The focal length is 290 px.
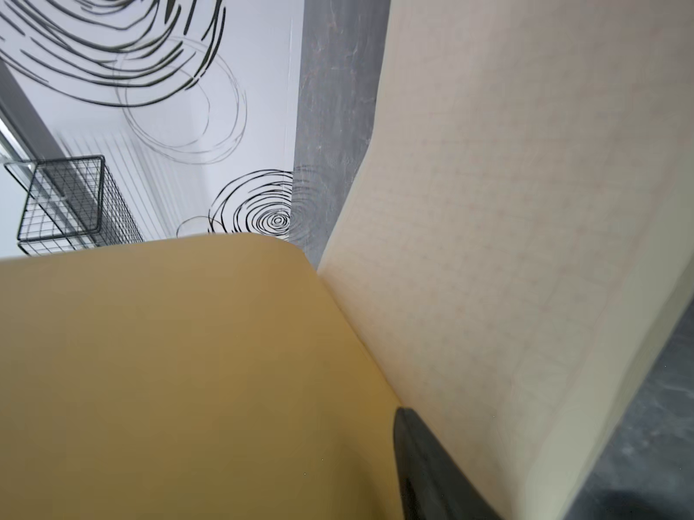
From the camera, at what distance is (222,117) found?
0.494 meters

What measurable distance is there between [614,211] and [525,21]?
86 millimetres

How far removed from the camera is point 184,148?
51.1 centimetres

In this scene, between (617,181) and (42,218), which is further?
(42,218)

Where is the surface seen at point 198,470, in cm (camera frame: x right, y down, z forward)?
(-5.1, 6.7, 9.5)

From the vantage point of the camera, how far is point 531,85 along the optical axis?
0.138 meters

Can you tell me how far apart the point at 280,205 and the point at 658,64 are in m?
0.654

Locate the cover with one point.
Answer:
(139, 382)

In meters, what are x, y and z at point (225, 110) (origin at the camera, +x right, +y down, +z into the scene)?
(-0.213, -0.242, 0.487)

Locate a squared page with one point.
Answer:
(522, 225)

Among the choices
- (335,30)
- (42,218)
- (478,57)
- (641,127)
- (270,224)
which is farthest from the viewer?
(270,224)

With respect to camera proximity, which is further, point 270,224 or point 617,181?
point 270,224

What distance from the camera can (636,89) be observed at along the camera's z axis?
0.111 meters

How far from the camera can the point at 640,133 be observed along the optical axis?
0.366 ft

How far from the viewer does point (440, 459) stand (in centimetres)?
7.3

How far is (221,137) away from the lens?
1.711 ft

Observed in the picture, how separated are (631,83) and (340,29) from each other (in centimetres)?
27.6

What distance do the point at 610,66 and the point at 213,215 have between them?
2.232 feet

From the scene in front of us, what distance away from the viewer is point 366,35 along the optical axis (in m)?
0.263
